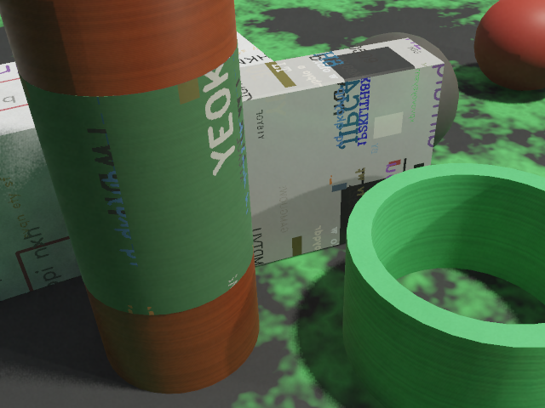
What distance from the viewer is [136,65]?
0.459 feet

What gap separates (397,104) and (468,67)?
0.689 feet

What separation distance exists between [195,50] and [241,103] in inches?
1.25

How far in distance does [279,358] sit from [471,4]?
41.9cm

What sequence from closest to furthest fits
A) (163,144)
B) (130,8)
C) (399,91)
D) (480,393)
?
(130,8), (163,144), (480,393), (399,91)

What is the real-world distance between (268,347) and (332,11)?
0.378m

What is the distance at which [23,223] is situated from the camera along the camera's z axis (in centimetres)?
23.7

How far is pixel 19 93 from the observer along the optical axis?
24.1cm

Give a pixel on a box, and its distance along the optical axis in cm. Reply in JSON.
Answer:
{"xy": [332, 138], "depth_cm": 23.7}

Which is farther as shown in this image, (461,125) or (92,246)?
(461,125)

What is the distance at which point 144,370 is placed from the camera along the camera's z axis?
206 mm

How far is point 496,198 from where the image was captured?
0.232 meters

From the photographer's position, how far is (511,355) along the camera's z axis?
16.4 centimetres

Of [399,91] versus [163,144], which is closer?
[163,144]

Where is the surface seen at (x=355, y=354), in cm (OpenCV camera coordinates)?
(2.9, 5.3, 21.0)

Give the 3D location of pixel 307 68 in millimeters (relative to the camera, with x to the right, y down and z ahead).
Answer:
(14, -53, 234)

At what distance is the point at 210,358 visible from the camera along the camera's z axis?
0.675ft

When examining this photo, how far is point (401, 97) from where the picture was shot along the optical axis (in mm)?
237
